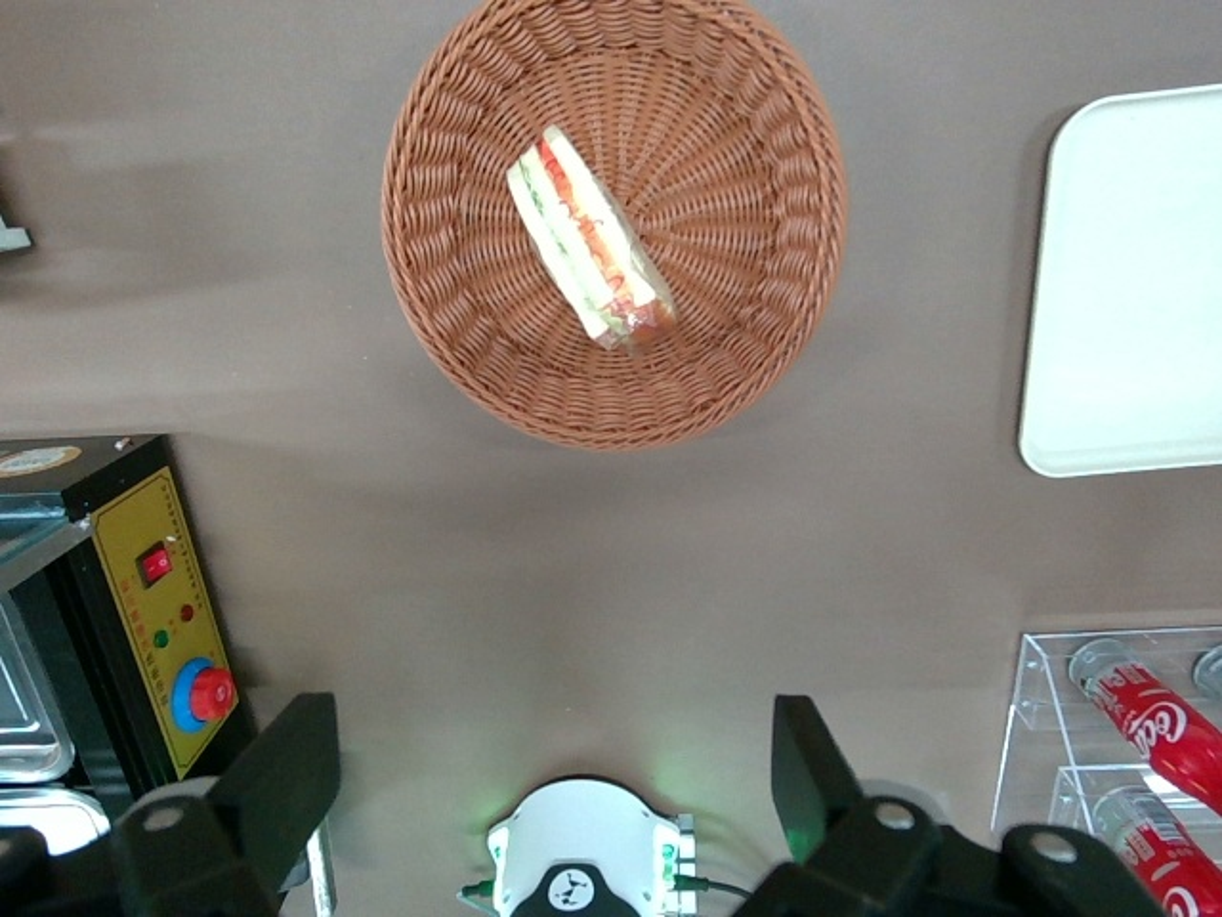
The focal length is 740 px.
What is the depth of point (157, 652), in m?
0.560
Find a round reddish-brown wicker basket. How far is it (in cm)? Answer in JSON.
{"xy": [457, 325], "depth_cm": 51.3}
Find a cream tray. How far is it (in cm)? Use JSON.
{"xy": [1127, 289], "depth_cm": 52.6}
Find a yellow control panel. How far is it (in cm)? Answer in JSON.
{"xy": [163, 631], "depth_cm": 56.9}
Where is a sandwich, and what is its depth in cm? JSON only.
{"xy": [590, 239], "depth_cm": 43.1}
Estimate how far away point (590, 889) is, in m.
0.596
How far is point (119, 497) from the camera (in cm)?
52.9
